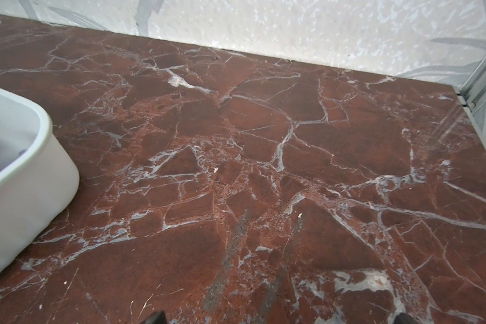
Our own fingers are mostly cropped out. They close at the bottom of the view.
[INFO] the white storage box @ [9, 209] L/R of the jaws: Left.
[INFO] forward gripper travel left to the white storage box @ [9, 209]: 7.2 cm.
